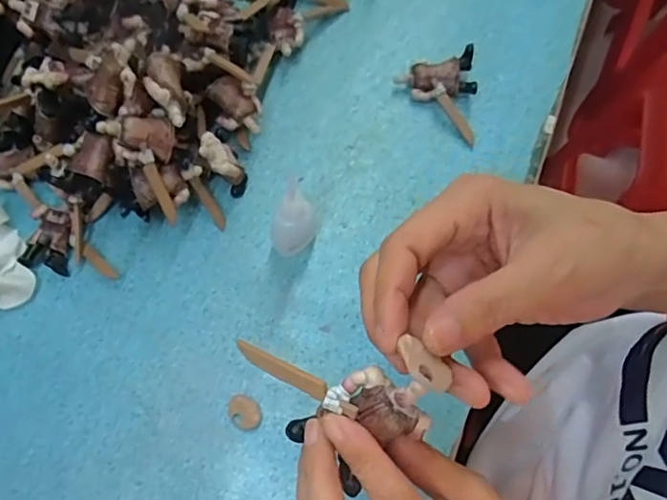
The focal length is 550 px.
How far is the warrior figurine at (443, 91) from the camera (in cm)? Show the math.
Opposite edges: (470, 43), (470, 146)
True span ≈ 8.1 cm
Span in the image = 146 - 43 = 103 px
Distance from the camera = focal length · true span / span in the image = 550 · 8.1 / 103 = 43.3 cm
